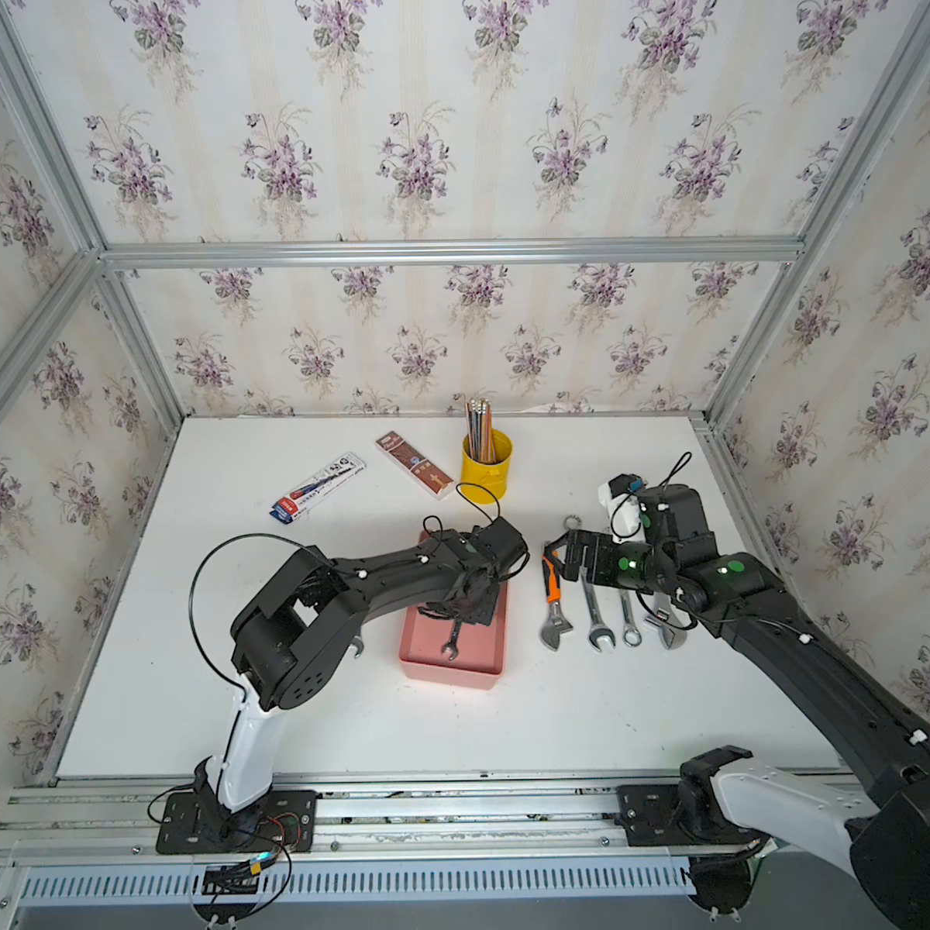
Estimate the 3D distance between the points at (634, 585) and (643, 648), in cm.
27.5
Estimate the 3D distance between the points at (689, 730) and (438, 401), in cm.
76.0
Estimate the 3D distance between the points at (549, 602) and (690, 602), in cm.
39.1
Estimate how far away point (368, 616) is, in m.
0.511
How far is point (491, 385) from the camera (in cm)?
122.0
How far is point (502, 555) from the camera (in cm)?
76.7
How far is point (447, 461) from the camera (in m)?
1.157
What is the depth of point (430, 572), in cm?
62.3
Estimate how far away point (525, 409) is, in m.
1.262
